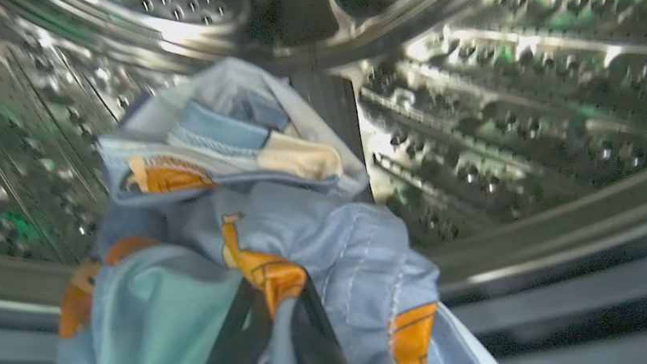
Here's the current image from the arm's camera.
Q1. please estimate depth for pixel 549,339
Answer in a sentence.
A1. It's about 5.5 inches away.

Q2. What's the camera depth reading for pixel 368,102? Answer in a sentence.
A2. It's roughly 13.5 inches from the lens.

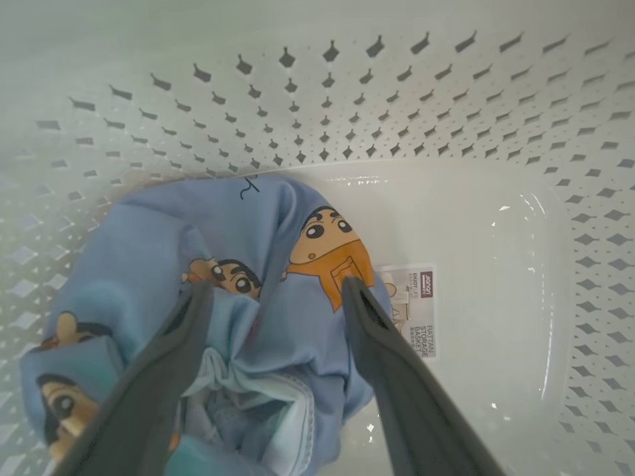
Q3. please estimate depth for pixel 347,84
Answer in a sentence.
A3. It's about 3.8 inches away.

Q4. What's the camera depth reading for pixel 569,79? Answer in a sentence.
A4. It's roughly 3.8 inches from the lens.

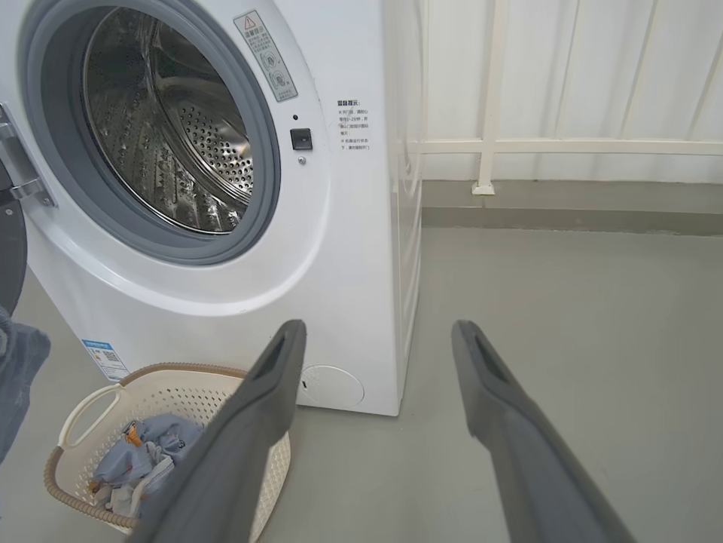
Q5. please estimate depth for pixel 447,238
Answer in a sentence.
A5. It's about 42.6 inches away.

Q6. What's the camera depth reading for pixel 174,210? Answer in a sentence.
A6. It's roughly 23.8 inches from the lens.

